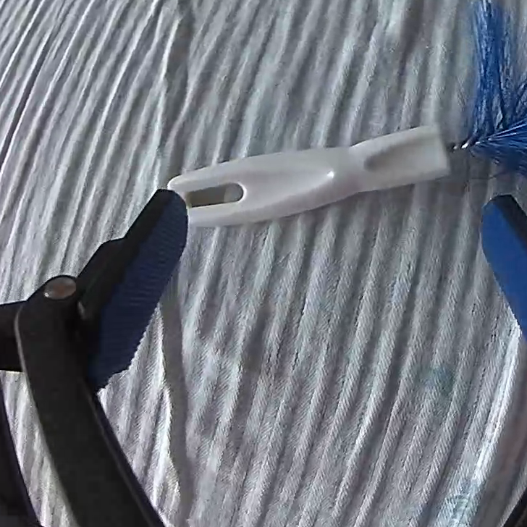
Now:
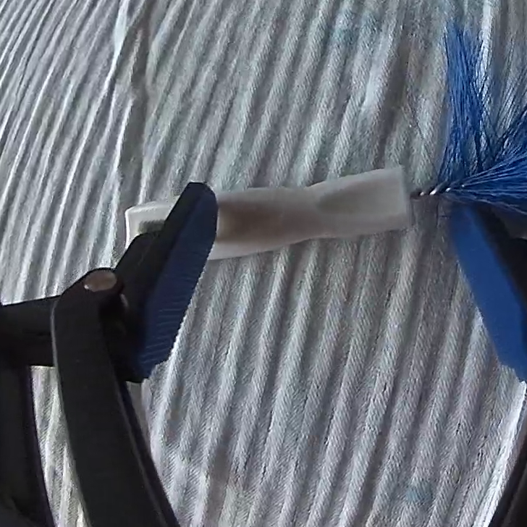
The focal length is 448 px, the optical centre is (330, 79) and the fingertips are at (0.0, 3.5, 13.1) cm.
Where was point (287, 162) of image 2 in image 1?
[323, 70]
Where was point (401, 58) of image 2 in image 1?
out of view
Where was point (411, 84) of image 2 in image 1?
[427, 15]
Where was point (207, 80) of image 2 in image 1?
[250, 4]
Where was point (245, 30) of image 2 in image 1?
out of view
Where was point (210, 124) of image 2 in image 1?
[253, 40]
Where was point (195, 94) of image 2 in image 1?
[239, 15]
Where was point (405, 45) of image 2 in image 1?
out of view
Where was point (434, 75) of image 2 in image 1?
[446, 9]
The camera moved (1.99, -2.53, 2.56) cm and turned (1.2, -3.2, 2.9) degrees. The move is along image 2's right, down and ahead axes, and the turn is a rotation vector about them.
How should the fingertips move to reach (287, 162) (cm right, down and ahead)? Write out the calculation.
Match in image 1: (323, 70)
Lens distortion: small
With the camera's turn undone = (323, 70) rotated by (-1.2, 3.2, -2.9) degrees = (348, 79)
Shift in y = 79 − 162 = -83 px
Pixels from centre = 79 − 79 = 0 px
Depth = (focal length × move down − pixels from centre × move ahead) ÷ shift = (448 × (-2.53) − 0 × 2.56) ÷ (-83) = (-1133.44 − 0) ÷ (-83) = -1133.44 ÷ (-83) = 13.7 cm
Right of the camera = (x − centre x) × depth ÷ focal length = (287 − 330) × 13.7 ÷ 448 = -1.3 cm
Down from the camera = (y − centre y) × depth ÷ focal length = (162 − 79) × 13.7 ÷ 448 = 2.5 cm
From the fingertips = (right, down, depth) − fingertips = (-1.3, 2.5, 13.7) − (0.0, 3.5, 13.1) = (-1.3, -1.0, 0.6) cm
If I closed now, would that point be between the fingertips? maybe
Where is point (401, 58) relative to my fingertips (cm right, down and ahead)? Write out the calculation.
Match in image 1: out of view, so can't triangulate
Estimated depth ≈ 14.8 cm
Right of the camera = (x − centre x) × depth ÷ focal length = (401 − 330) × 14.8 ÷ 448 = 2.3 cm
Down from the camera = (y − centre y) × depth ÷ focal length = (58 − 79) × 14.8 ÷ 448 = -0.7 cm
From the fingertips = (right, down, depth) − fingertips = (2.3, -0.7, 14.8) − (0.0, 3.5, 13.1) = (2.3, -4.2, 1.7) cm
If I closed now, would that point be between the fingertips? no
